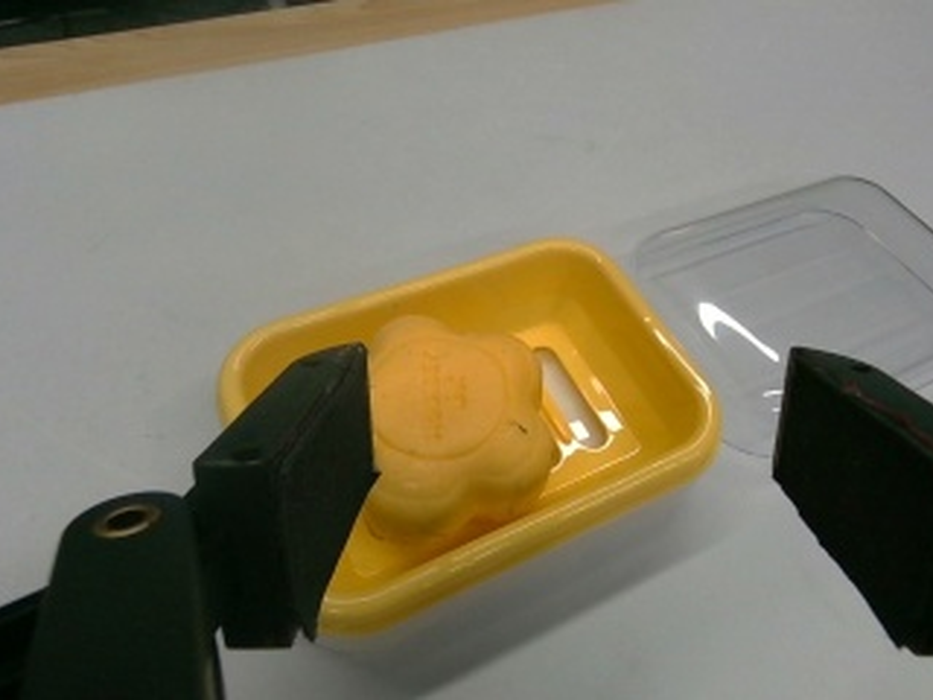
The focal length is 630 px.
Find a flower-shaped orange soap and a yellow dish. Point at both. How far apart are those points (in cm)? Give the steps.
Flower-shaped orange soap: at (465, 436), depth: about 15.7 cm
Yellow dish: at (631, 403), depth: about 20.5 cm
Offset across the image: about 5.1 cm
Depth offset = 20.5 - 15.7 = 4.8 cm
Distance = sqrt(offset across the image^2 + depth offset^2) = sqrt(5.1^2 + 4.8^2) = 7.0 cm
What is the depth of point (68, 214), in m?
0.250
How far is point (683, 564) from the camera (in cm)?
18.9
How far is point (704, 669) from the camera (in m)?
0.173
